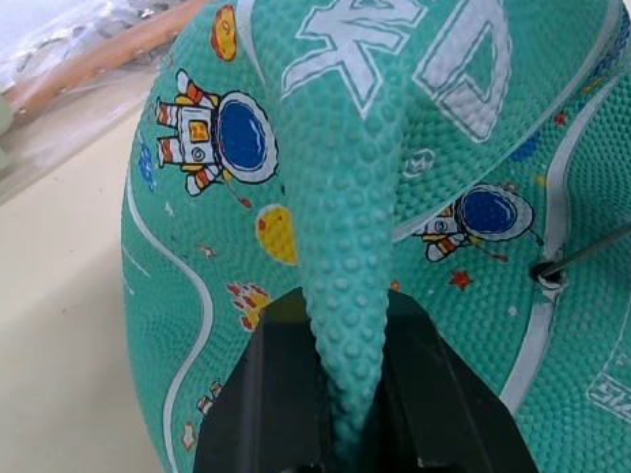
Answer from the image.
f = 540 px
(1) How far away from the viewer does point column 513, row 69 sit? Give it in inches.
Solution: Approx. 4.0 inches.
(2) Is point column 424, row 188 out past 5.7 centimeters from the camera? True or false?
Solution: True.
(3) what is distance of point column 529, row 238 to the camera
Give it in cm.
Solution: Approx. 14.0 centimeters.
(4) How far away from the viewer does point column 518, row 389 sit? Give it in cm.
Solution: Approx. 12.1 centimeters.
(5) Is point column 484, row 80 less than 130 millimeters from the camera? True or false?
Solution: True.
